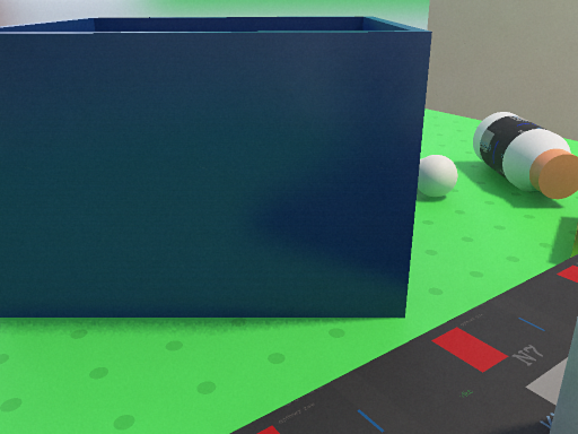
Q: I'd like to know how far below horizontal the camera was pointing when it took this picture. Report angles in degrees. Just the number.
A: 23
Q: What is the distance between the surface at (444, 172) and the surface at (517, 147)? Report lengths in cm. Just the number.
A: 5.6
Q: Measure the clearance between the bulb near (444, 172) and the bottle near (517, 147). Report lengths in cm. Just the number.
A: 3.6
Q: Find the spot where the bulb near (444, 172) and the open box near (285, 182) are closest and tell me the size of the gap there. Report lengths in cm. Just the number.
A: 2.2
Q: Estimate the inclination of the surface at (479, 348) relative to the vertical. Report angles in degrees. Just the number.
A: 90
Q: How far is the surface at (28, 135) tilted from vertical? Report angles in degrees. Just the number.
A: 0
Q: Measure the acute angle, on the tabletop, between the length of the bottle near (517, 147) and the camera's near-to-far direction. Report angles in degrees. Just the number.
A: 2
